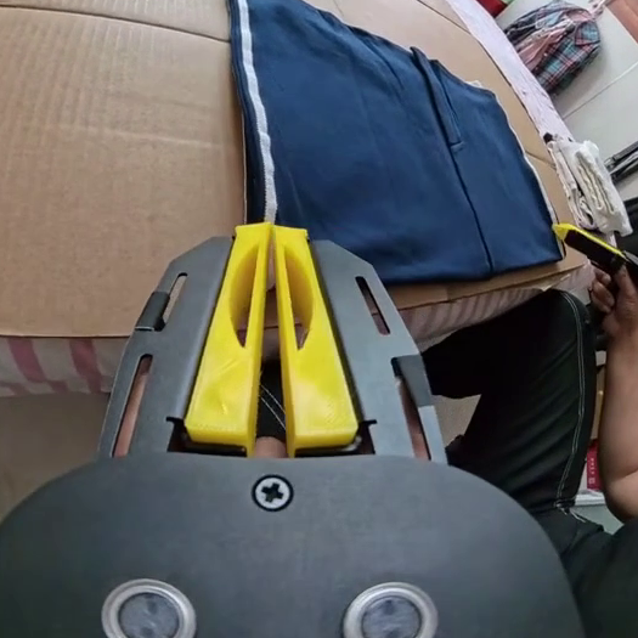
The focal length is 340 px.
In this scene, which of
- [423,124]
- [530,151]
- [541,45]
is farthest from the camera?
[541,45]

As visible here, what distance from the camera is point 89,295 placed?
0.229 metres

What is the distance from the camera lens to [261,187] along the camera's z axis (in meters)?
0.304

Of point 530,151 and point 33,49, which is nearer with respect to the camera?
point 33,49

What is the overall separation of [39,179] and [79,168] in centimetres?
3.8

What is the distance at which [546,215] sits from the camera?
769 mm

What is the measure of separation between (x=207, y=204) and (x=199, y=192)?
15mm

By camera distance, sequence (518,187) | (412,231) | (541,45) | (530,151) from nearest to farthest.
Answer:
(412,231) → (518,187) → (530,151) → (541,45)

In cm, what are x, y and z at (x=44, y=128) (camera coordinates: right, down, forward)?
(-24.9, -16.1, 20.9)

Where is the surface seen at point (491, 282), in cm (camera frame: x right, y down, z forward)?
(31.1, -5.1, 58.4)

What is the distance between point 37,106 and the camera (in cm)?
20.4

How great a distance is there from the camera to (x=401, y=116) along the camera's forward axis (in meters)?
0.505

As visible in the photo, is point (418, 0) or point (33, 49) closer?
point (33, 49)

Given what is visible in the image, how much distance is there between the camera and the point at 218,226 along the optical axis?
11.94 inches

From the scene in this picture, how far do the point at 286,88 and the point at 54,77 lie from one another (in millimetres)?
282

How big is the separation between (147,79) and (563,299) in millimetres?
1090

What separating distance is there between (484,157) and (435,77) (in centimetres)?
20.5

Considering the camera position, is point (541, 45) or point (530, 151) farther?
point (541, 45)

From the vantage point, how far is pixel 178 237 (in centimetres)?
27.9

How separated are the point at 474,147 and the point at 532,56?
3.053 m

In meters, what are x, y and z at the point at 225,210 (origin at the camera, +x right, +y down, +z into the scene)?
(-0.090, -0.103, 0.310)

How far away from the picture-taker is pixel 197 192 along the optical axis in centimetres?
29.6

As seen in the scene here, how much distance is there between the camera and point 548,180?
0.988m
